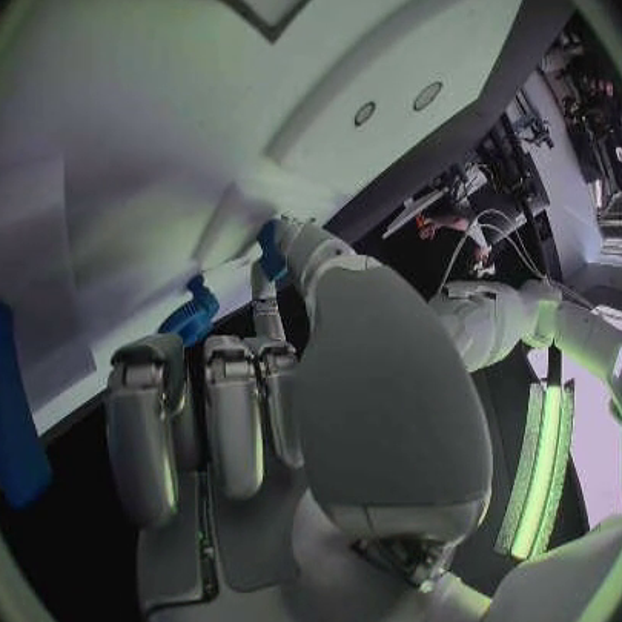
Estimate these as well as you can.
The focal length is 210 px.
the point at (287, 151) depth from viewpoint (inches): 3.0
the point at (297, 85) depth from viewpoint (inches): 2.2
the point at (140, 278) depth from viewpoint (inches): 3.3
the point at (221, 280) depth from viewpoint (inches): 6.8
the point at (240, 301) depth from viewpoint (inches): 11.7
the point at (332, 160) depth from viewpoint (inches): 4.1
